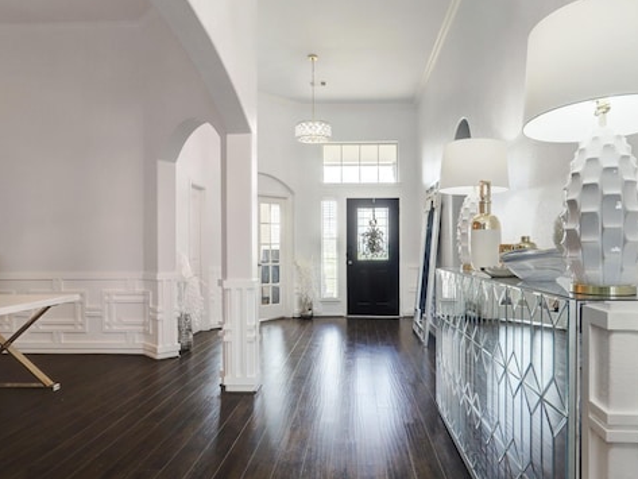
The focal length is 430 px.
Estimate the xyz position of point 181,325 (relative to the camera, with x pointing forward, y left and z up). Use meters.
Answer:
(4.91, 1.57, -0.99)

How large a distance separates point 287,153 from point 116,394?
16.1 feet

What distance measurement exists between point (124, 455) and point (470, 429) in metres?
1.91

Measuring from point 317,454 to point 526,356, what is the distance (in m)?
1.43

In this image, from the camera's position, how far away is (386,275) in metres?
7.33

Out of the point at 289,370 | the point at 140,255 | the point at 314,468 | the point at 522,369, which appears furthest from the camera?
the point at 140,255

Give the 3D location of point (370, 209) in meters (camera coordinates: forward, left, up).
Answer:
(7.44, -0.90, 0.51)

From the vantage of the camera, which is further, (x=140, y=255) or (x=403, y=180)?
(x=403, y=180)

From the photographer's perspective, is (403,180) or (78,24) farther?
(403,180)

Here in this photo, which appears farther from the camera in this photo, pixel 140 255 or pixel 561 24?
pixel 140 255

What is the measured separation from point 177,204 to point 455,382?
394 centimetres

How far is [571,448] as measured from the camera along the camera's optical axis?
109 centimetres

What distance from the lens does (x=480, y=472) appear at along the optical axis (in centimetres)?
192

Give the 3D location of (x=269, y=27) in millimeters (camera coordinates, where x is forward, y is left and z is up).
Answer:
(4994, 567, 2428)

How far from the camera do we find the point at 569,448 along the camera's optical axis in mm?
1090

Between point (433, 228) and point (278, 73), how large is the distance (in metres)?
3.20

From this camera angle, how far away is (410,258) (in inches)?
288

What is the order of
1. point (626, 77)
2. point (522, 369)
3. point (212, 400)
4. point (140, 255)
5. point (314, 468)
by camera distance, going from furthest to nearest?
1. point (140, 255)
2. point (212, 400)
3. point (314, 468)
4. point (522, 369)
5. point (626, 77)

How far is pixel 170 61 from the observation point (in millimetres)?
4569

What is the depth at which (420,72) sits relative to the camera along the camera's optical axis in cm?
613

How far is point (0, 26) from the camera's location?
4.99m

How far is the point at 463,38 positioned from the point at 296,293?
4.65m

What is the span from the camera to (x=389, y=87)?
6703 millimetres
